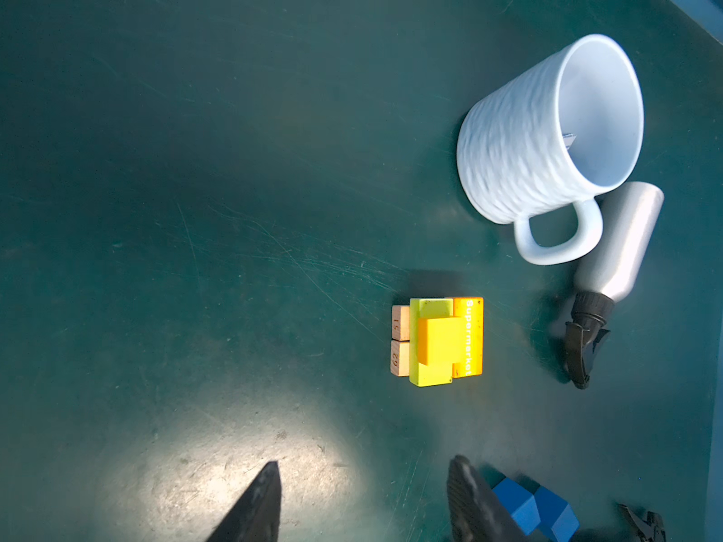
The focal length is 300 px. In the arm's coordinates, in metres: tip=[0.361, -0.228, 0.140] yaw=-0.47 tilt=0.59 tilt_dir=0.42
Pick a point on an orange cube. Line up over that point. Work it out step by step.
Orange cube: pixel (440, 339)
Spot straight below the gripper: (289, 374)
Offset right in the image ≈ 0.095 m
Offset up in the image ≈ 0.023 m
Image right, in the arm's axes = (cos(yaw), sin(yaw)) = (cos(-0.47), sin(-0.47)) = (0.892, -0.453)
Image up, in the arm's axes = (-sin(yaw), cos(yaw)) = (0.453, 0.892)
Move = offset right × image right + offset up × image up = 0.095 × (0.892, -0.453) + 0.023 × (0.453, 0.892) = (0.095, -0.023) m
Target = tip + move = (0.361, -0.228) + (0.095, -0.023) = (0.456, -0.251) m
Distance to move = √(0.095² + (-0.023)²) = 0.098 m
Lined up before moving (within 0.02 m)? 0.098 ≥ 0.02, so no
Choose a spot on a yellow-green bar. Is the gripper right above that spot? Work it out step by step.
Yellow-green bar: pixel (429, 376)
Spot straight below the gripper: (289, 374)
Offset right in the image ≈ 0.095 m
Offset up in the image ≈ -0.004 m
Image right, in the arm's axes = (cos(yaw), sin(yaw)) = (cos(-0.47), sin(-0.47)) = (0.892, -0.453)
Image up, in the arm's axes = (-sin(yaw), cos(yaw)) = (0.453, 0.892)
Move = offset right × image right + offset up × image up = 0.095 × (0.892, -0.453) + (-0.004) × (0.453, 0.892) = (0.083, -0.047) m
Target = tip + move = (0.361, -0.228) + (0.083, -0.047) = (0.444, -0.275) m
Distance to move = √(0.083² + (-0.047)²) = 0.095 m
Lined up (within 0.02 m)? 0.095 ≥ 0.02, so no
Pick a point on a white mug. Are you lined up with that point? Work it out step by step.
White mug: pixel (542, 136)
Spot straight below the gripper: (289, 374)
Offset right in the image ≈ 0.143 m
Offset up in the image ≈ 0.143 m
Image right, in the arm's axes = (cos(yaw), sin(yaw)) = (cos(-0.47), sin(-0.47)) = (0.892, -0.453)
Image up, in the arm's axes = (-sin(yaw), cos(yaw)) = (0.453, 0.892)
Move = offset right × image right + offset up × image up = 0.143 × (0.892, -0.453) + 0.143 × (0.453, 0.892) = (0.192, 0.063) m
Target = tip + move = (0.361, -0.228) + (0.192, 0.063) = (0.553, -0.165) m
Distance to move = √(0.192² + 0.063²) = 0.202 m
Lined up (within 0.02 m)? 0.202 ≥ 0.02, so no
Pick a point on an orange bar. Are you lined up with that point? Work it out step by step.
Orange bar: pixel (474, 328)
Spot straight below the gripper: (289, 374)
Offset right in the image ≈ 0.136 m
Offset up in the image ≈ 0.026 m
Image right, in the arm's axes = (cos(yaw), sin(yaw)) = (cos(-0.47), sin(-0.47)) = (0.892, -0.453)
Image up, in the arm's axes = (-sin(yaw), cos(yaw)) = (0.453, 0.892)
Move = offset right × image right + offset up × image up = 0.136 × (0.892, -0.453) + 0.026 × (0.453, 0.892) = (0.133, -0.038) m
Target = tip + move = (0.361, -0.228) + (0.133, -0.038) = (0.494, -0.266) m
Distance to move = √(0.133² + (-0.038)²) = 0.138 m
Lined up (within 0.02 m)? 0.138 ≥ 0.02, so no
